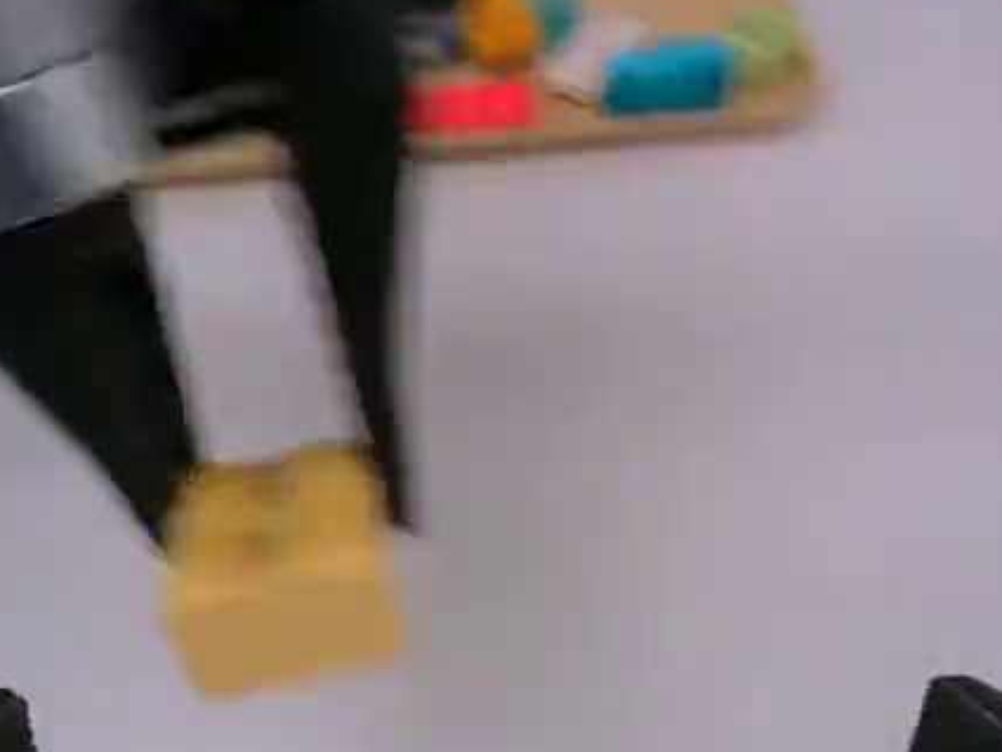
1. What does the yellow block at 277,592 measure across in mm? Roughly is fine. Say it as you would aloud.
Thirty-four millimetres.
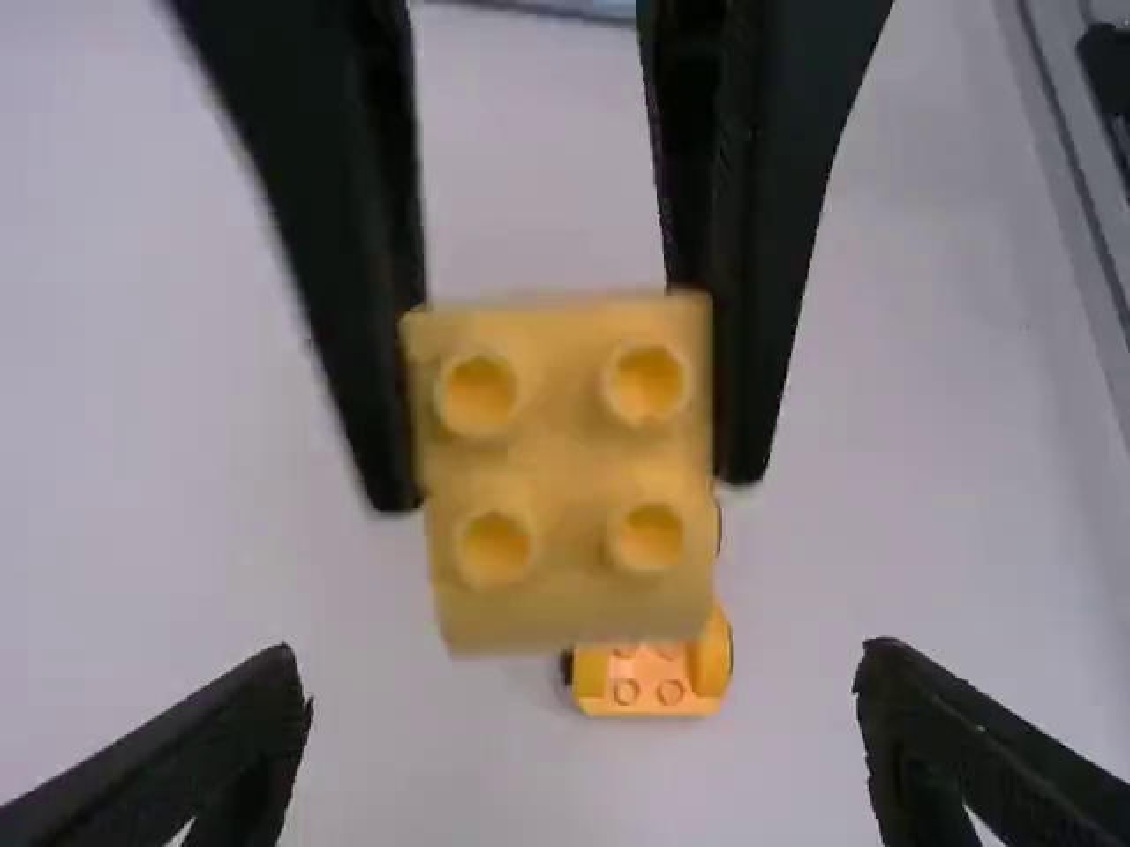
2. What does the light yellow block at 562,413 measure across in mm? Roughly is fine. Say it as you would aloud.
Thirty millimetres.
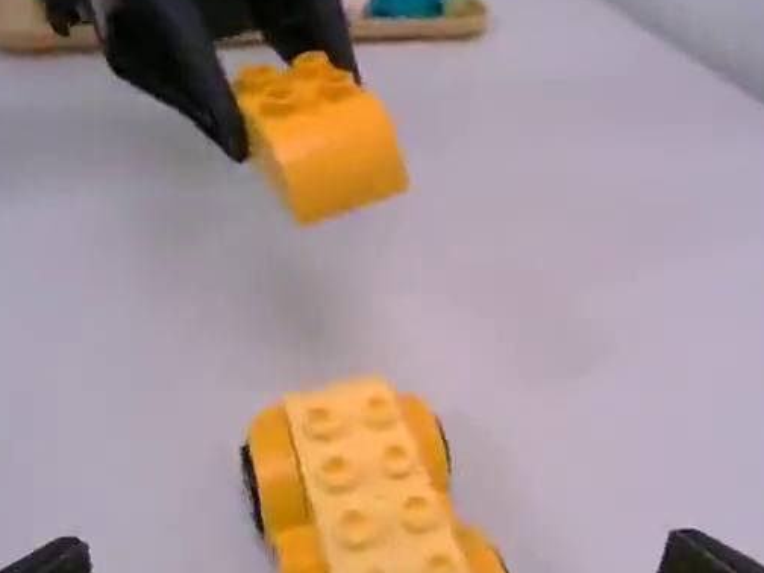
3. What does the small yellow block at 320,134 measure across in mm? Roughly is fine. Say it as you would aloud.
Thirty-eight millimetres.
